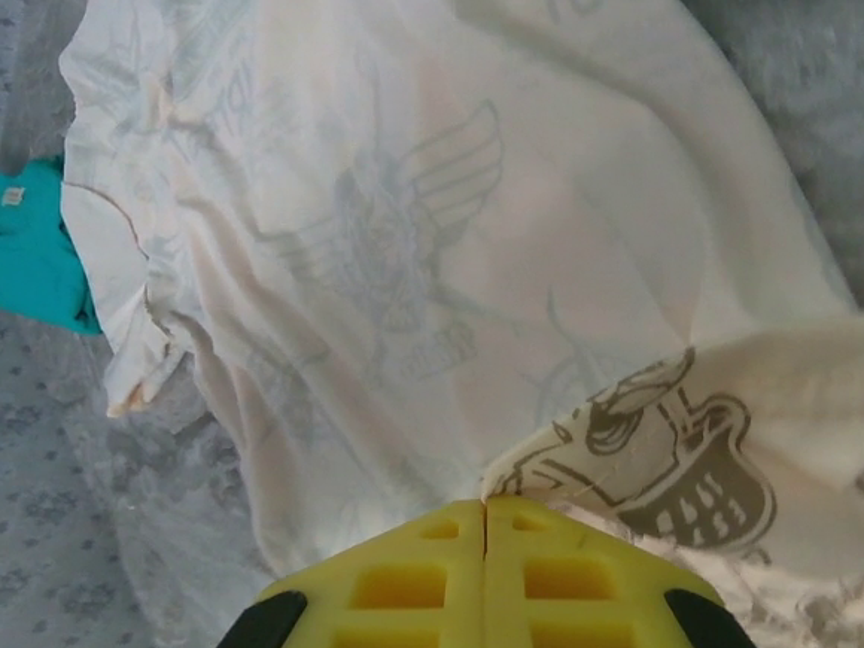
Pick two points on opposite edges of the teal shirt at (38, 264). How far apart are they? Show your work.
Actual size ≈ 12.9 cm
Edges: (18, 177), (51, 322)
Size in the image = √((51 - 18)² + (322 - 177)²) = 149 px
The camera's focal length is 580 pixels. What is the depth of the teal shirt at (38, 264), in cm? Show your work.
Depth = focal length × actual size / size in the image = 580 × 12.9 / 149 = 50.2 cm
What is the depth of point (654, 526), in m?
0.167
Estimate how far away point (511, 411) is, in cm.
25.3
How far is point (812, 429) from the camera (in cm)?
17.0
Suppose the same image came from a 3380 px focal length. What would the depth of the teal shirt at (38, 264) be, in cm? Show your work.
Depth = focal length × actual size / size in the image = 3380 × 12.9 / 149 = 292.6 cm
